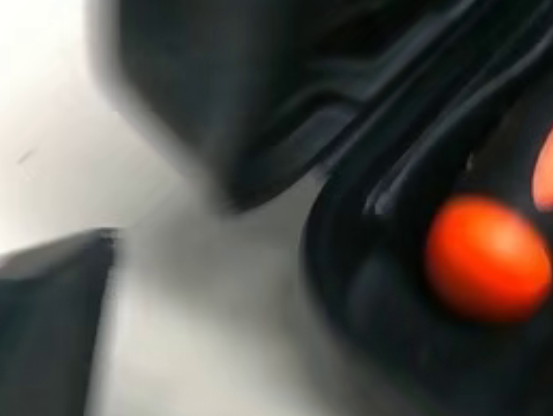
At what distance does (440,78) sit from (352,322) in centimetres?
4.8

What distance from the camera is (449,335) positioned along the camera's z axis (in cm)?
12.0

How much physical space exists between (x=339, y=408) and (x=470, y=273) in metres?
0.030

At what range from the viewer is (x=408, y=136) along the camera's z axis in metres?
0.138

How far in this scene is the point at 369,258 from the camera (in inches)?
5.12

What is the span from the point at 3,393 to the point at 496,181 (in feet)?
0.258

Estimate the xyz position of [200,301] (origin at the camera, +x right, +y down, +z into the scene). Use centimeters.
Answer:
(-1.2, 1.6, 14.6)

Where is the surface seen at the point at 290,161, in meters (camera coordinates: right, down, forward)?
(0.002, -0.007, 0.126)

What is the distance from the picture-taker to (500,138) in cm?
13.4

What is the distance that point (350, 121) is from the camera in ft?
0.446

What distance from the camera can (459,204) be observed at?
124 millimetres

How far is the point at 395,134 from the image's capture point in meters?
0.138

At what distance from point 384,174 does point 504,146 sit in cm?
1.9

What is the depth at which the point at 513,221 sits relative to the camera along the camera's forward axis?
4.65 inches

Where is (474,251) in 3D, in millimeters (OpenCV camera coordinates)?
(28, 6, 117)

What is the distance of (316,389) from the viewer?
5.18 inches
